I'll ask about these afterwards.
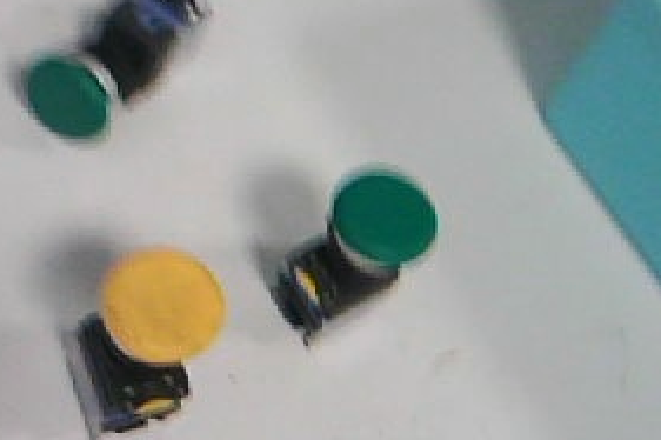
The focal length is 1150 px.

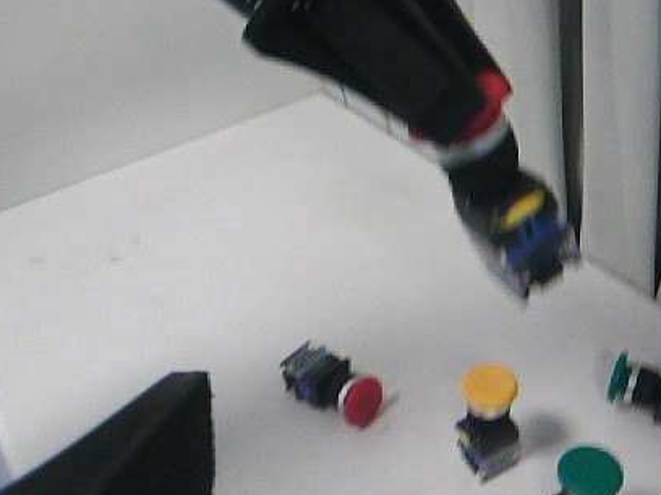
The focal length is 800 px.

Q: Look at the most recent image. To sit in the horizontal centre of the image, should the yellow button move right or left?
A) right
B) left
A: B
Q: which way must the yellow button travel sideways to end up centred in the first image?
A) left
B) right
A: B
